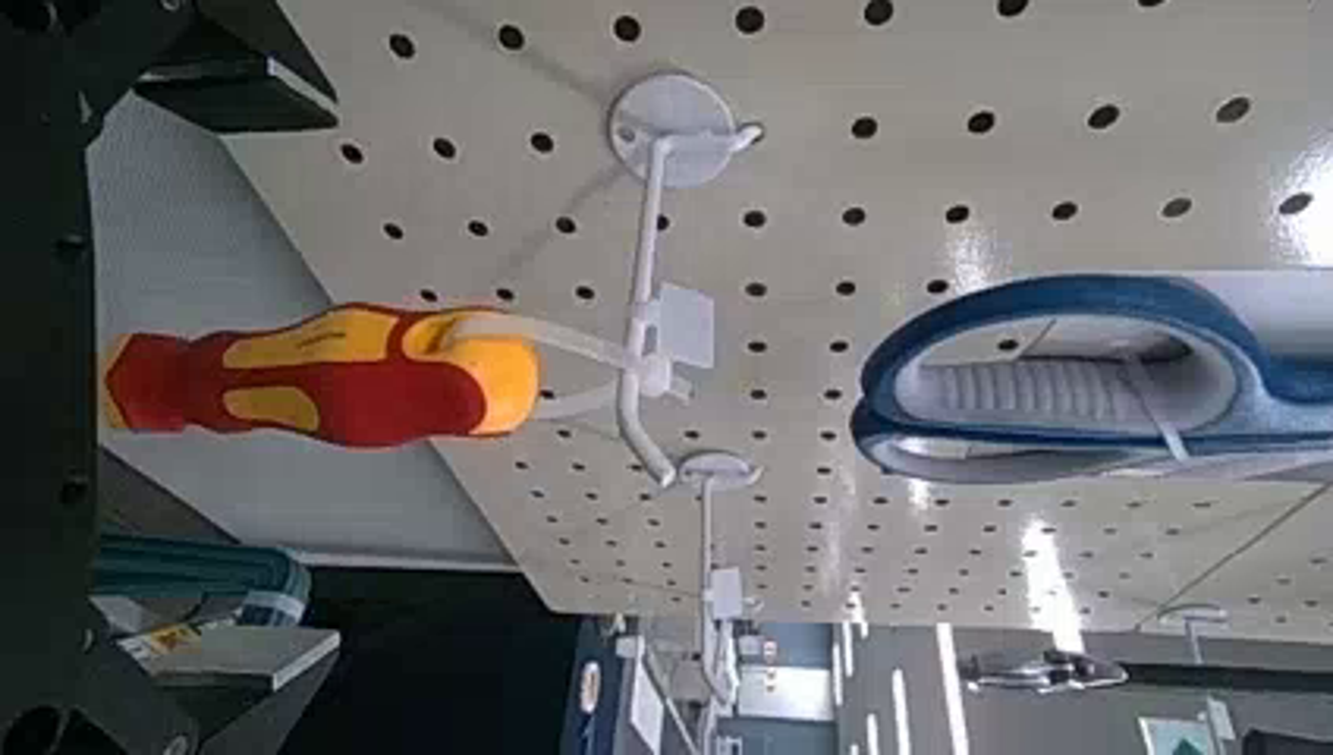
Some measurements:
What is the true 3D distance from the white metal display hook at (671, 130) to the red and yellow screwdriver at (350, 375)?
10.1 centimeters
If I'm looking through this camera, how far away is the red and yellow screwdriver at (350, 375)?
13.3 centimeters
